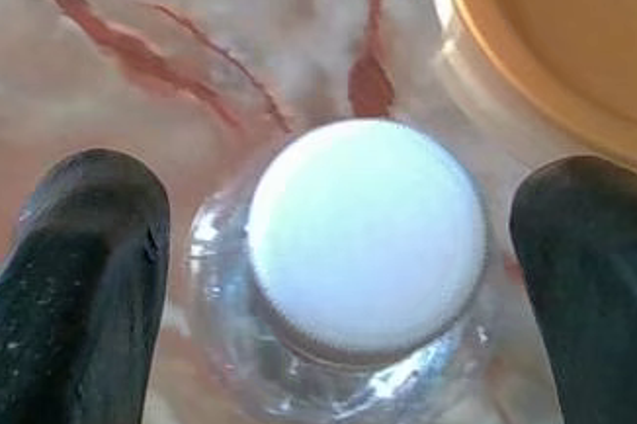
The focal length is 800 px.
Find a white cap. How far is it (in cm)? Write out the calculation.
Pixel: (366, 227)
Edges: (298, 140), (438, 333)
Size in the image = sqrt((438 - 298)**2 + (333 - 140)**2) = 238 px
Actual size ~ 2.6 cm
Distance from the camera = focal length * actual size / size in the image = 800 * 2.6 / 238 = 8.7 cm
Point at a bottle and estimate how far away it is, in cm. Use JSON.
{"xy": [344, 282], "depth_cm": 8.5}
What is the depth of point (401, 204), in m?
0.088
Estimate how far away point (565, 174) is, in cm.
10.2
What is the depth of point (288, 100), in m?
0.234
